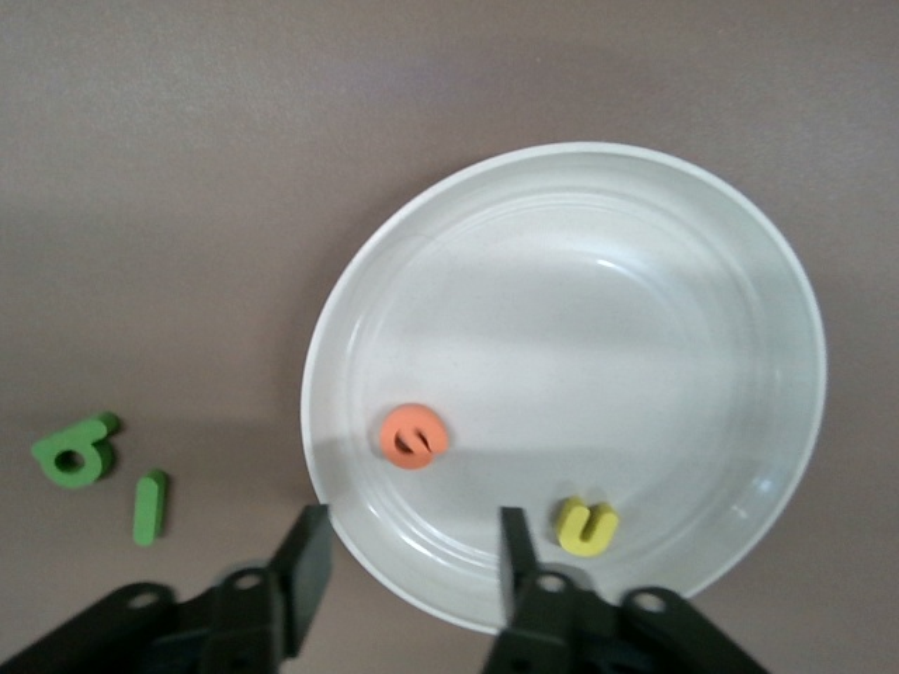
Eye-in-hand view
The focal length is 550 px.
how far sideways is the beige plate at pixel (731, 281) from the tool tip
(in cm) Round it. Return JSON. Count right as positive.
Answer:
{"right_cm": 12}
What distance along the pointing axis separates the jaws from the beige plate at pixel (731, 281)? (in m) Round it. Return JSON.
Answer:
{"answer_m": 0.05}
